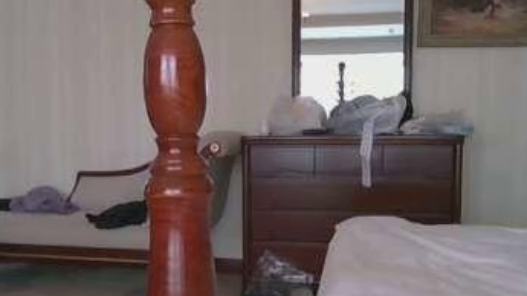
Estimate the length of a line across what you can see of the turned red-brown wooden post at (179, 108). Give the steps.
Actual size ~ 6.7 cm
Opposite edges: (149, 110), (204, 108)
Size in pixels = sqrt((204 - 149)**2 + (110 - 108)**2) = 55 px
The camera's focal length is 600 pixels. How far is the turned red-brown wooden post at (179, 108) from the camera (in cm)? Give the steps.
Distance = focal length * actual size / size in pixels = 600 * 6.7 / 55 = 73.1 cm
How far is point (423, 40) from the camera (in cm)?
352.7
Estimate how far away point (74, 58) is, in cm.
400.7
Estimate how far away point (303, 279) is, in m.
3.299
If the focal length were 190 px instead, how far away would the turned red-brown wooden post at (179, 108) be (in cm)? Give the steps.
Distance = focal length * actual size / size in pixels = 190 * 6.7 / 55 = 23.1 cm
